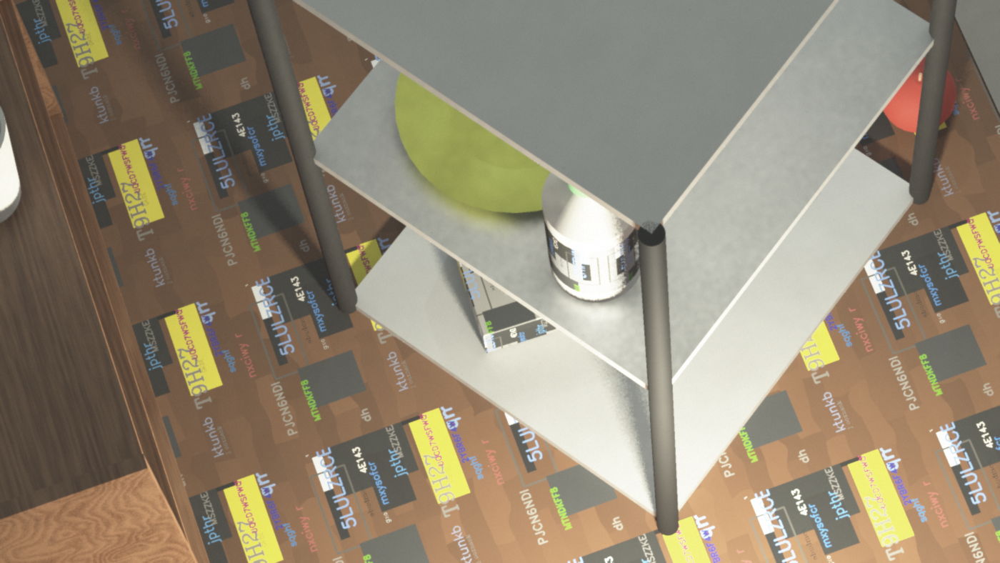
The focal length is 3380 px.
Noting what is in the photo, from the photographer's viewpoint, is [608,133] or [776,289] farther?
[776,289]

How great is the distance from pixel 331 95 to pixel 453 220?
40.2 cm

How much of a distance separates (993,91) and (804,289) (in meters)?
0.974

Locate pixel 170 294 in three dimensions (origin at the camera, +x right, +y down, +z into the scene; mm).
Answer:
(-263, 11, 2697)

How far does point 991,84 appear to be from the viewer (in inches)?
140.42

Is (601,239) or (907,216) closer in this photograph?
(601,239)

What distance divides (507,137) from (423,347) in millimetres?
595

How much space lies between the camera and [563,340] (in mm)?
2651

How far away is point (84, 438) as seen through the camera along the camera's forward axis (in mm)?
2198

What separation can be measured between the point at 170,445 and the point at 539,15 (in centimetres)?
66.6

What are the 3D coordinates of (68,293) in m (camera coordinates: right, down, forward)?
(-0.285, 0.008, 2.236)

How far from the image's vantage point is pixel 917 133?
101.11 inches

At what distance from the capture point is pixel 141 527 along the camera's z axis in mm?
2283

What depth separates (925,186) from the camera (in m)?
2.651

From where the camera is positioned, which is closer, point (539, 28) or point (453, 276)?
point (539, 28)

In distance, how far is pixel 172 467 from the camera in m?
2.632

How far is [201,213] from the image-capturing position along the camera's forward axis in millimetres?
2721
